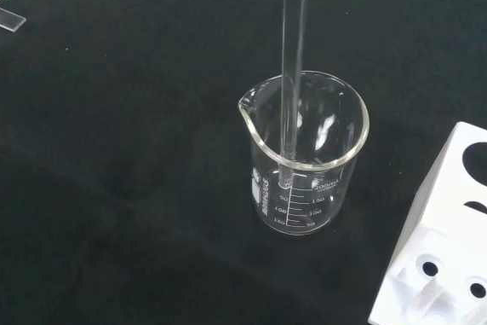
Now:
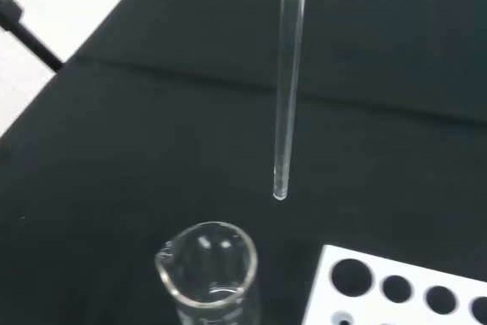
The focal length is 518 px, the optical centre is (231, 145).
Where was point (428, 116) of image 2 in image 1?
out of view
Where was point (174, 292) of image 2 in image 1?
[260, 142]
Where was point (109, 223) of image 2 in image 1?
[167, 70]
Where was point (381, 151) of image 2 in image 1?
out of view
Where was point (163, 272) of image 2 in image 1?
[247, 119]
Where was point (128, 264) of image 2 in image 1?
[187, 119]
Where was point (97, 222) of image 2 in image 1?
[153, 66]
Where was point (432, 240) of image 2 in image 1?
out of view
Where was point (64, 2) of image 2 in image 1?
out of view
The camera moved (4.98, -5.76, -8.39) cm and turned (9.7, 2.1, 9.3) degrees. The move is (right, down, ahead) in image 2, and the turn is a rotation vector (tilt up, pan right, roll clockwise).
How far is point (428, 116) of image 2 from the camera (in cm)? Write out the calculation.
In image 1: out of view, so can't triangulate
Depth by eye ~ 58.2 cm
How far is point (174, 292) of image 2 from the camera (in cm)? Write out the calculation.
In image 1: (260, 142)
Lens distortion: small
Corrected for the turn = (260, 142) rotated by (-9.7, -2.1, -9.3) degrees = (248, 227)
Parallax in x = 248 - 174 = 74 px
Pixels from centre = 248 - 231 = 17 px
Depth = (focal length * move right - pixels from centre * move ahead) / parallax = (518 * 4.98 - 17 * (-8.39)) / 74 = (2579.64 - (-142.63)) / 74 = 2722.27 / 74 = 36.8 cm
